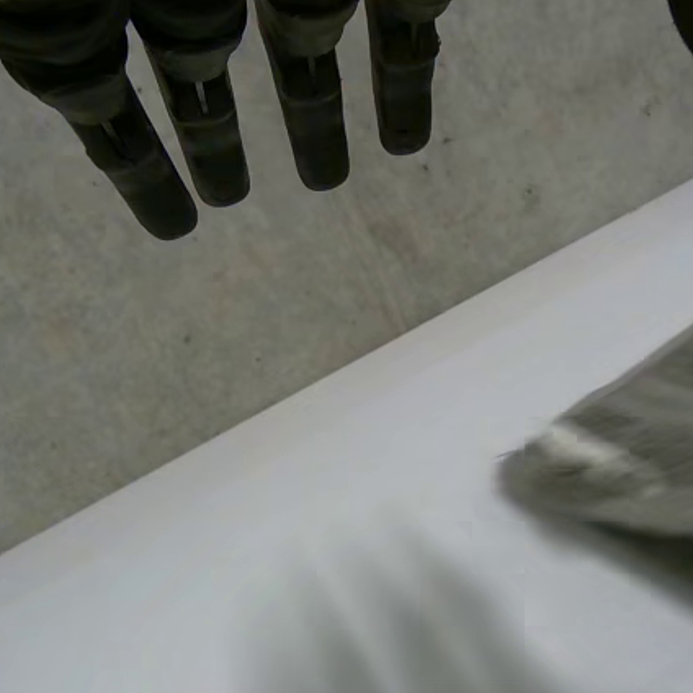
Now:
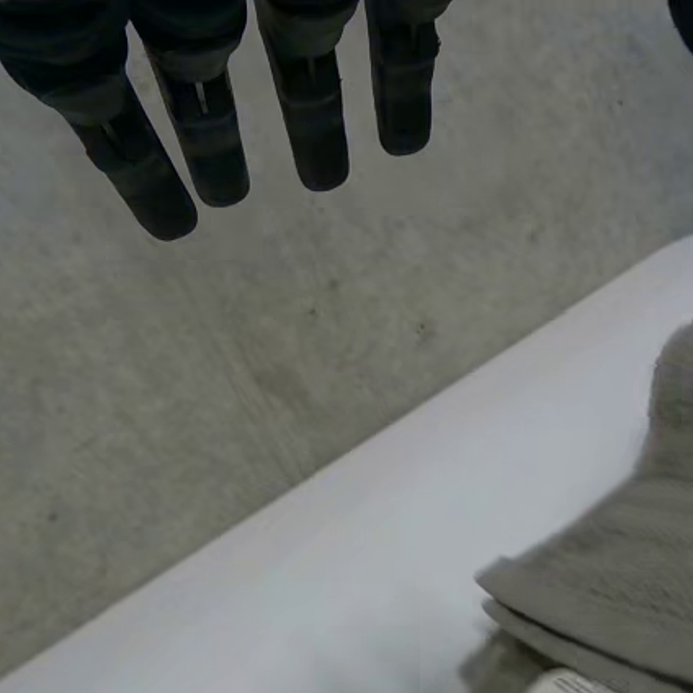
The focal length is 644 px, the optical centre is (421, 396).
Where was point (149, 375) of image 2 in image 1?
[274, 215]
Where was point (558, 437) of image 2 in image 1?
[674, 282]
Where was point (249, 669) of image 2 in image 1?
[385, 454]
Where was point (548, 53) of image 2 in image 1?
out of view
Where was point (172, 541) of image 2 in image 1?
[288, 374]
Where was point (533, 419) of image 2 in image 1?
[646, 270]
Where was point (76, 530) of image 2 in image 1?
[206, 353]
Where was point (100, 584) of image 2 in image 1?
[225, 405]
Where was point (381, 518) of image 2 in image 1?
[496, 350]
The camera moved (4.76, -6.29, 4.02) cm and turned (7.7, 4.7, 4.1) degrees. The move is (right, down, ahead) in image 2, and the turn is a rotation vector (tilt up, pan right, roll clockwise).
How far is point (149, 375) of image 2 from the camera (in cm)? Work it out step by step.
Same point in image 1: (274, 215)
Lens distortion: small
With the camera's turn undone = (274, 215) rotated by (-7.7, -4.7, -4.1) degrees = (212, 315)
Shift in x = 212 - 149 = 63 px
Pixels from centre = 212 - 421 = -209 px
Depth = (focal length · move right - pixels from centre · move ahead) / shift = (644 · 4.76 - (-209) · 4.02) / 63 = (3065.44 - (-840.18)) / 63 = 3905.62 / 63 = 62.0 cm
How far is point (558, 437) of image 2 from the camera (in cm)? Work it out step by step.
Same point in image 1: (674, 282)
Lens distortion: small
With the camera's turn undone = (674, 282) rotated by (-7.7, -4.7, -4.1) degrees = (606, 356)
Shift in y = 356 - 437 = -81 px
Pixels from centre = 356 - 396 = -40 px
Depth = (focal length · move down - pixels from centre · move ahead) / shift = (644 · (-6.29) - (-40) · 4.02) / (-81) = (-4050.76 - (-160.8)) / (-81) = -3889.96 / (-81) = 48.0 cm
